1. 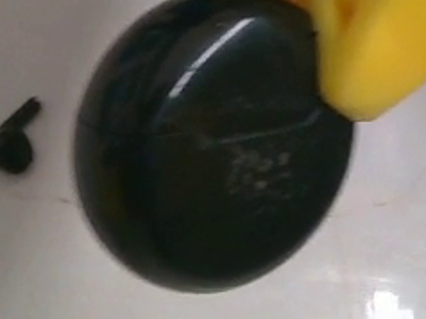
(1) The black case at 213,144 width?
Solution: 3.9 centimeters
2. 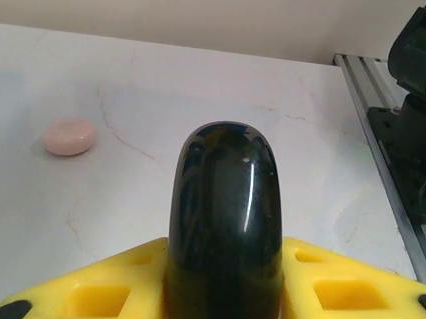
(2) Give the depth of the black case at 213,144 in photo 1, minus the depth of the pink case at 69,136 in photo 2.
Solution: -27.5 centimeters
